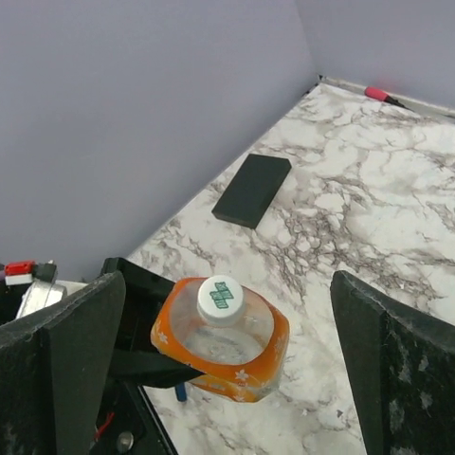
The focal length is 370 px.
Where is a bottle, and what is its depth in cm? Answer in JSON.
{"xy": [215, 326], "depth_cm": 23.6}
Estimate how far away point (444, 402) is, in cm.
6.6
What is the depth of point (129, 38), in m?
0.644
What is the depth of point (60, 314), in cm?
9.9
